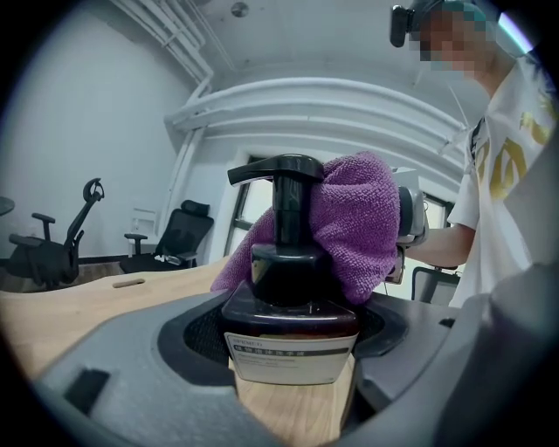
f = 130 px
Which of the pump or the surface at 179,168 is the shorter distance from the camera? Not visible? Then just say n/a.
The pump.
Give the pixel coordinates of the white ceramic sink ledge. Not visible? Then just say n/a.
n/a
